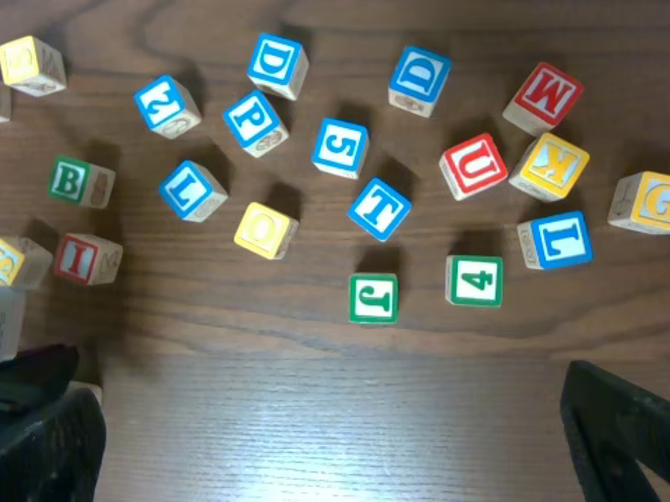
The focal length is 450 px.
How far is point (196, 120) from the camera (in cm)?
32.9
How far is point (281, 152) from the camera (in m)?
0.327
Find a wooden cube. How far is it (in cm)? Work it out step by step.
Position in the image: (31, 60)
Edge pixels: (27, 36), (38, 96)
Size in the image = sqrt((38 - 27)^2 + (96 - 36)^2) = 61 px
Real size: about 4.3 cm
Distance = focal length * real size / size in the image = 450 * 4.3 / 61 = 31.7 cm
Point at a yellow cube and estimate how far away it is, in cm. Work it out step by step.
Position in the image: (552, 165)
Edge pixels: (525, 155), (575, 182)
Size in the image = sqrt((575 - 525)^2 + (182 - 155)^2) = 57 px
Real size: about 3.4 cm
Distance = focal length * real size / size in the image = 450 * 3.4 / 57 = 26.8 cm
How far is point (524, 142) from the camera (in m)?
0.301
